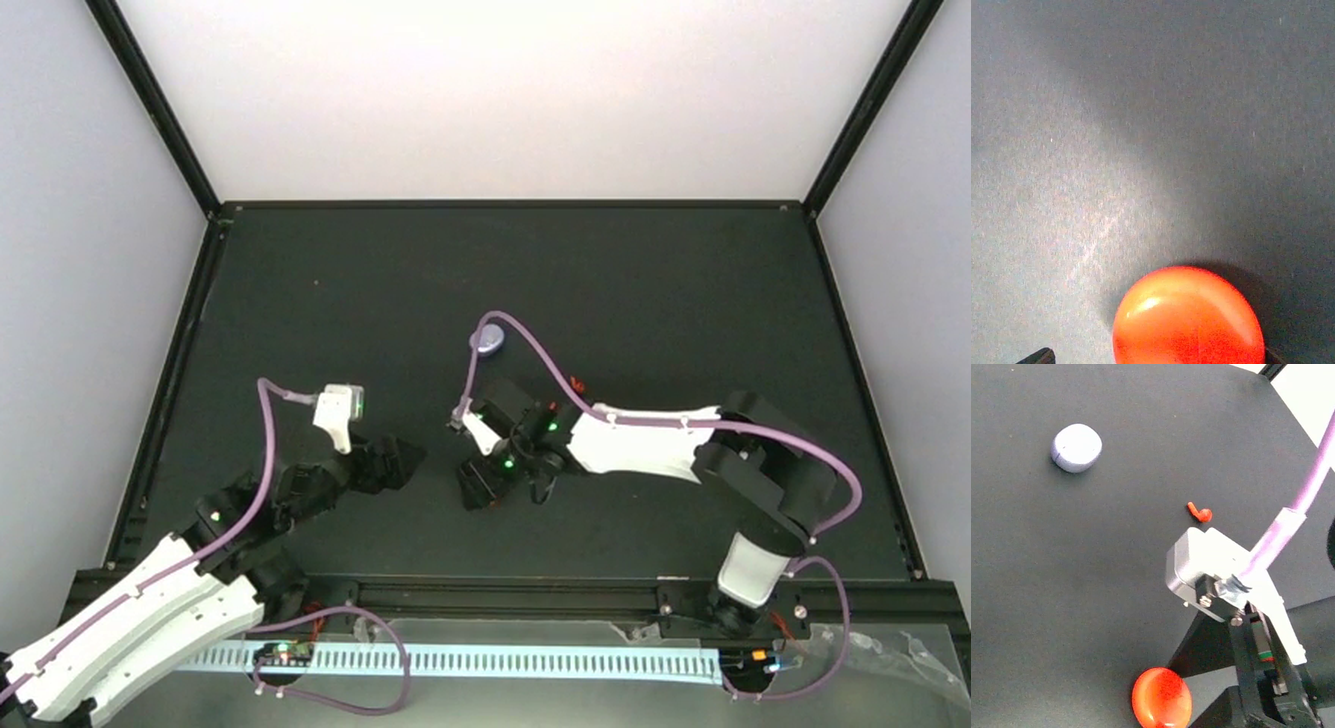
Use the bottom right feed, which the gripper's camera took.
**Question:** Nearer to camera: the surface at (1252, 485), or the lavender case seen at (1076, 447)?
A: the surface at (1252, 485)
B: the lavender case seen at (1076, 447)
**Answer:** B: the lavender case seen at (1076, 447)

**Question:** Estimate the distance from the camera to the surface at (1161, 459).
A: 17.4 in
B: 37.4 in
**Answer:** A: 17.4 in

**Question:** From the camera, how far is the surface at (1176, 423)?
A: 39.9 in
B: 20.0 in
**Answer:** B: 20.0 in

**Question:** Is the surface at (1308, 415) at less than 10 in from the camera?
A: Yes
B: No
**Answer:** B: No

